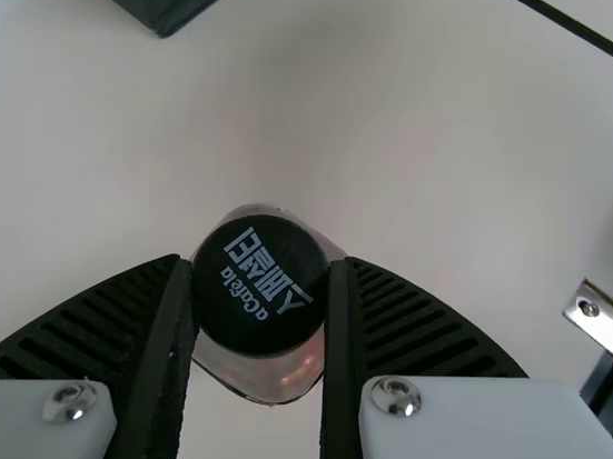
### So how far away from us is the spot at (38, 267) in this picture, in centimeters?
33.1cm.

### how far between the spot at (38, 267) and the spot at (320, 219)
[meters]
0.227m.

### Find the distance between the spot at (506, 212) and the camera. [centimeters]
37.1cm.

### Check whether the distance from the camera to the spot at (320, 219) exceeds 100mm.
Yep.

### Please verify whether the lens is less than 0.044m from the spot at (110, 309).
Nope.

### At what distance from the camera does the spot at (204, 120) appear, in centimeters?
38.2cm.

